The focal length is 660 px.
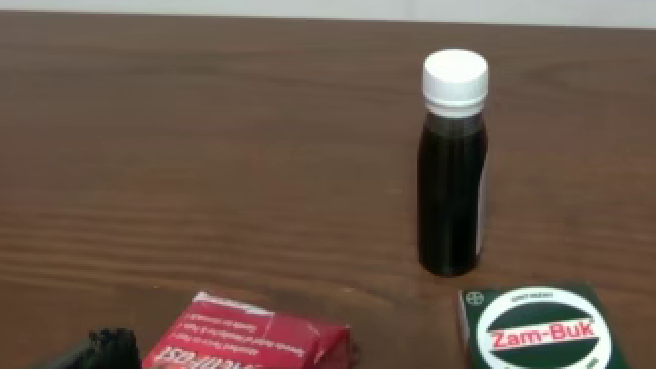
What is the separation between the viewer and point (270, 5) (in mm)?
630

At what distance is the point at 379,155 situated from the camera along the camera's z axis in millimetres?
439

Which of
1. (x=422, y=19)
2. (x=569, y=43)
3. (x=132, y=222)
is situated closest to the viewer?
(x=132, y=222)

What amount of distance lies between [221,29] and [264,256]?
32.2 centimetres

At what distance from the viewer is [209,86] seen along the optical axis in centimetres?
53.5

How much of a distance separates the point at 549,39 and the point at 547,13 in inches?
1.21

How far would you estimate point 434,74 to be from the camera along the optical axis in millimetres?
282

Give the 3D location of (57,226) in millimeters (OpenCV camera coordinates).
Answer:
(-152, 22, 410)

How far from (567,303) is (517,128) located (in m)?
0.190

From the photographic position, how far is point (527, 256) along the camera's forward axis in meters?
0.349

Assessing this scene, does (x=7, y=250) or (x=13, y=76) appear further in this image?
(x=13, y=76)

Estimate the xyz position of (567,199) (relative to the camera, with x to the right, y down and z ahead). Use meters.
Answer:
(0.145, 0.010, 0.382)

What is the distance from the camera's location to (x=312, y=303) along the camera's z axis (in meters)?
0.340

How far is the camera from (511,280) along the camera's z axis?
0.337 metres

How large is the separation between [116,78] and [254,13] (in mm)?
149

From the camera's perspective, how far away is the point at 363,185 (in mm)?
413

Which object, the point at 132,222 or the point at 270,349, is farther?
the point at 132,222

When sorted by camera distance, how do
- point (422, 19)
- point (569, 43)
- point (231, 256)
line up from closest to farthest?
point (231, 256), point (569, 43), point (422, 19)

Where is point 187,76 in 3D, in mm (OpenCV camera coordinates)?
(-112, -89, 555)

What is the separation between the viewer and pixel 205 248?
1.250ft

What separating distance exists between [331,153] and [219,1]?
26.8 centimetres

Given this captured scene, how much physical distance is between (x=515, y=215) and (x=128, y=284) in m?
0.212
